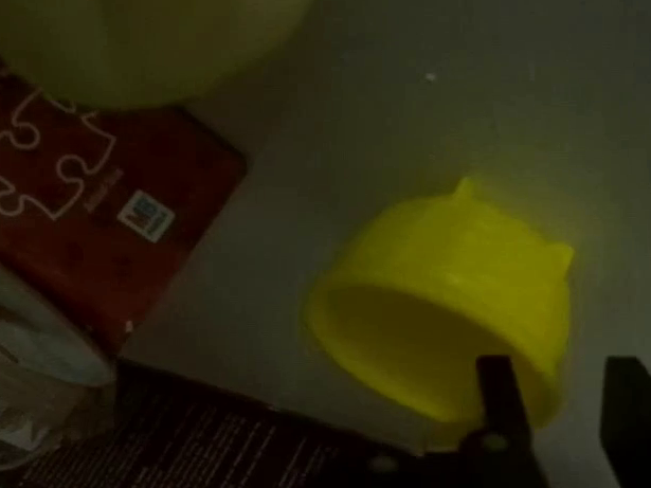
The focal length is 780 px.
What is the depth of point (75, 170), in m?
0.169
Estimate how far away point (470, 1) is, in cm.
12.3
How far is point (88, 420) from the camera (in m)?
0.313
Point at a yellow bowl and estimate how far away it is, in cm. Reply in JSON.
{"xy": [441, 288], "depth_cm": 14.3}
